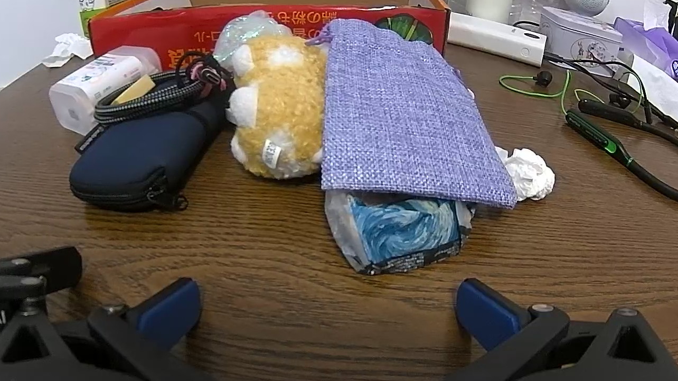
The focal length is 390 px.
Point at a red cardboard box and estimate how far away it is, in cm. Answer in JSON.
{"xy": [178, 16], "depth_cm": 29.0}
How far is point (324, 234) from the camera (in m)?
0.18
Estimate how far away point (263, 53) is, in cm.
21.5
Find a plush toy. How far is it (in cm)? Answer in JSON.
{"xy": [275, 112], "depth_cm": 18.3}
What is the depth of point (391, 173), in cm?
16.7
